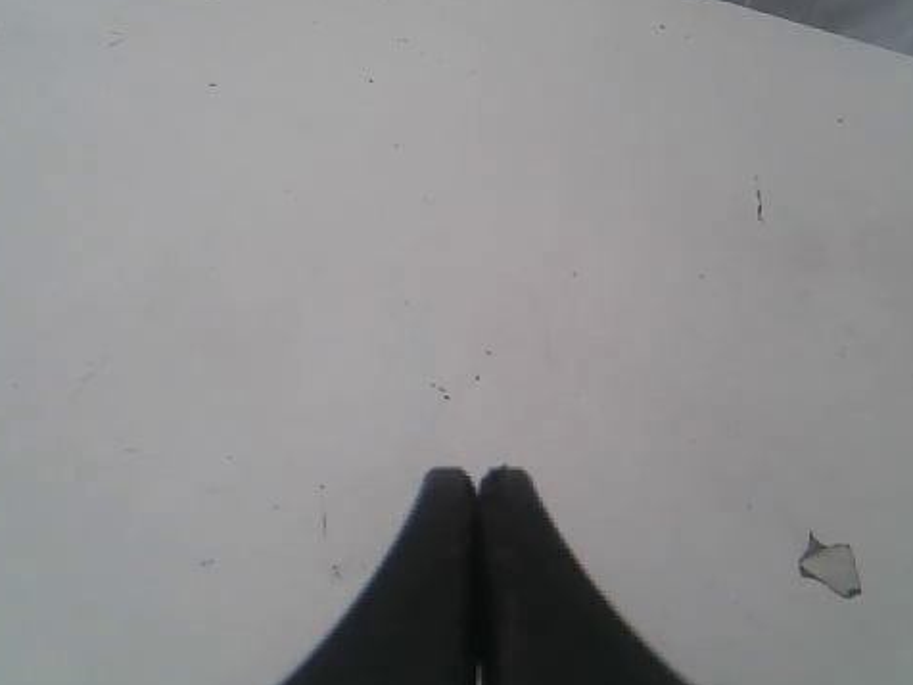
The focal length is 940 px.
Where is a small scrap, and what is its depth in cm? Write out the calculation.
Location: (831, 566)
Opposite edges: (804, 554), (859, 577)
Apparent size = sqrt((859 - 804)^2 + (577 - 554)^2) = 60 px
True size ≈ 1.8 cm
Distance = focal length * true size / apparent size = 940 * 1.8 / 60 = 28.2 cm
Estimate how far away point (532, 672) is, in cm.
7.3
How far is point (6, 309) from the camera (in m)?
0.302
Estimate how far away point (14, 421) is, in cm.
27.2
